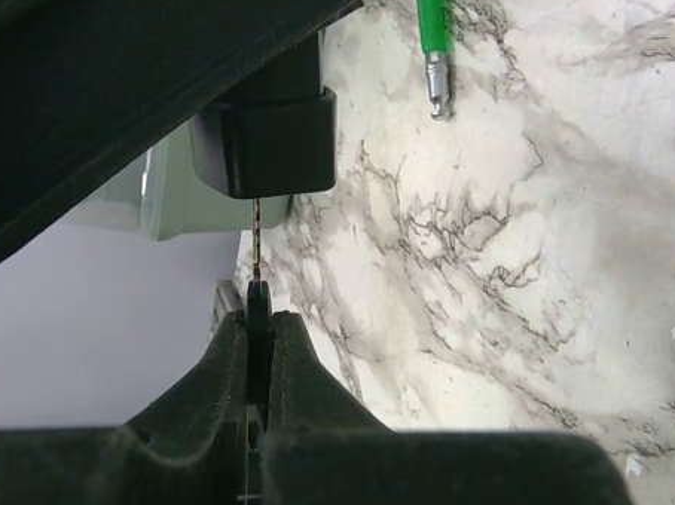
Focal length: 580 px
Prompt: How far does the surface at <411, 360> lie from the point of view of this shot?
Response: Looking through the camera, the surface at <411, 360> is about 0.306 m away.

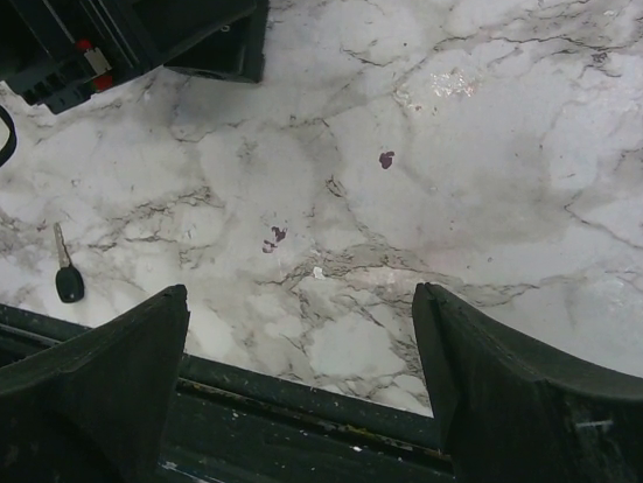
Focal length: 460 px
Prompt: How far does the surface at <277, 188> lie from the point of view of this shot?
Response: Looking through the camera, the surface at <277, 188> is about 0.273 m away.

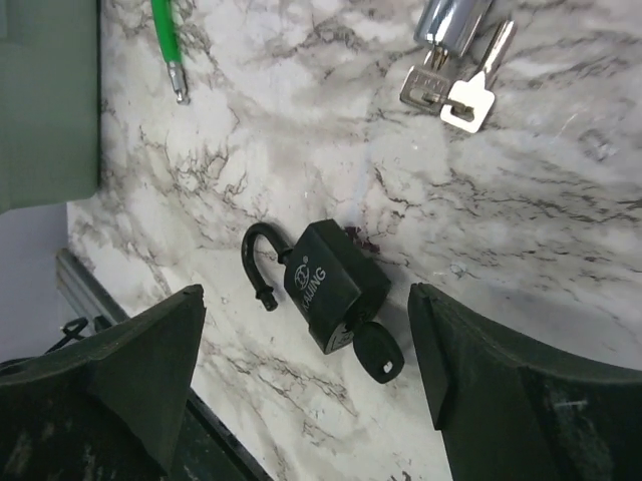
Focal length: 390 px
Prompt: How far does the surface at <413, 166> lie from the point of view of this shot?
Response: Looking through the camera, the surface at <413, 166> is about 0.182 m away.

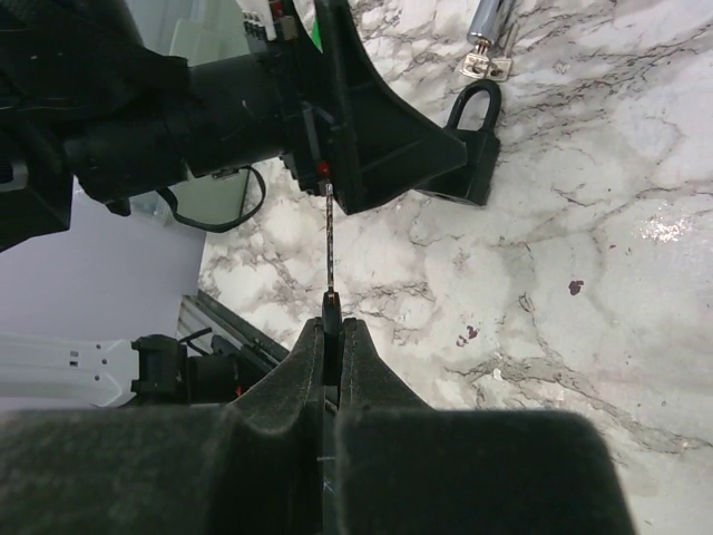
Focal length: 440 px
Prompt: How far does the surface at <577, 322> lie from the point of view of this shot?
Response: Looking through the camera, the surface at <577, 322> is about 0.252 m away.

